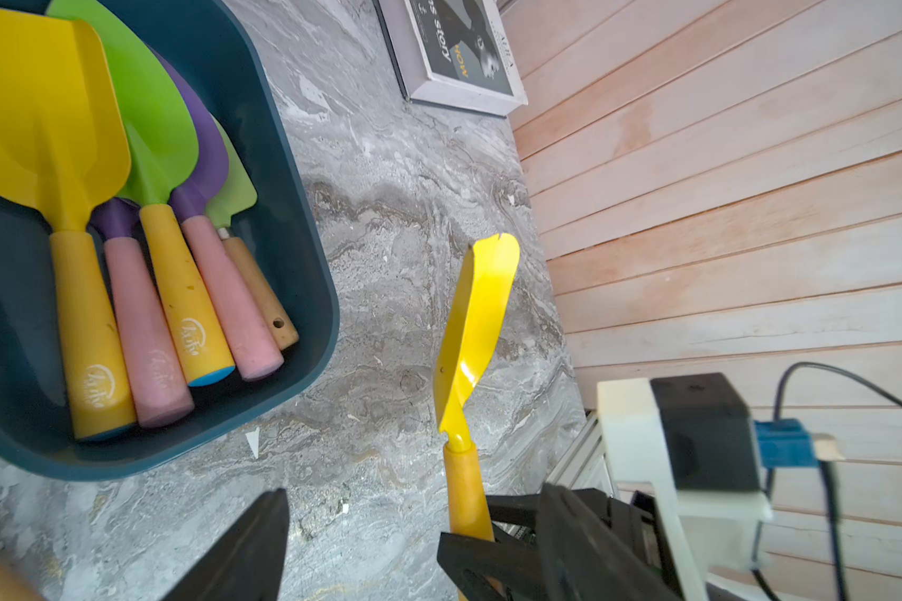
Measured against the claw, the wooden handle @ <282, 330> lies left.
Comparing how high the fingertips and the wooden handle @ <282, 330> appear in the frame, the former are lower.
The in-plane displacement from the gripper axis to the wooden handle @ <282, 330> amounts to 8.6cm left and 3.5cm down.
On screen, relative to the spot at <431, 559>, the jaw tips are higher.
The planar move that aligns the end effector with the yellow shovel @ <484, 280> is 2.9cm right and 2.9cm up.
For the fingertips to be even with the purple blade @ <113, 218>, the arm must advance 14.3cm.
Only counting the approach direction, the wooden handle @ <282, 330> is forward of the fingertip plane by 13.9cm.
